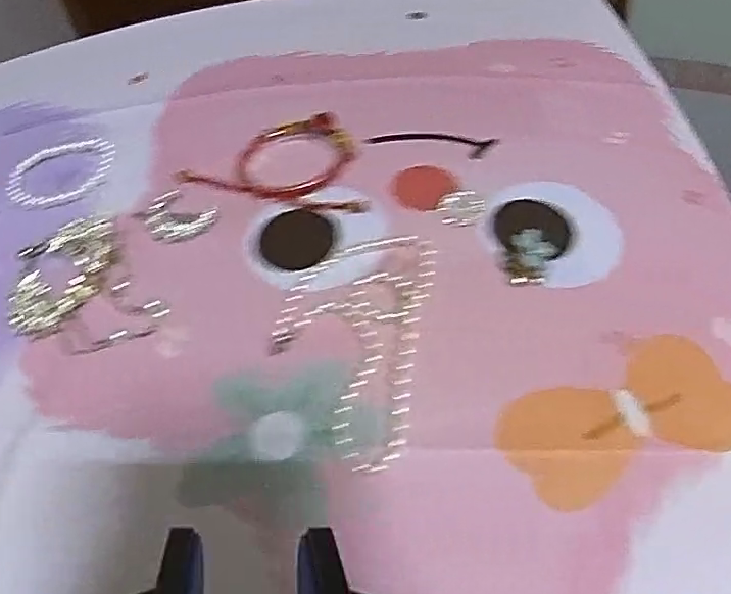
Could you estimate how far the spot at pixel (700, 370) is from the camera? Roughly 23.5 cm.
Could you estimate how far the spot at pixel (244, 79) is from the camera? Roughly 40.4 cm.
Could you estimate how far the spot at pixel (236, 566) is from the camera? Roughly 20.1 cm.
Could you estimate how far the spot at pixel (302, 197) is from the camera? Roughly 31.9 cm.
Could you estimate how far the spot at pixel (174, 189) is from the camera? Roughly 33.5 cm.
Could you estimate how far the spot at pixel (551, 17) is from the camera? Roughly 42.8 cm.
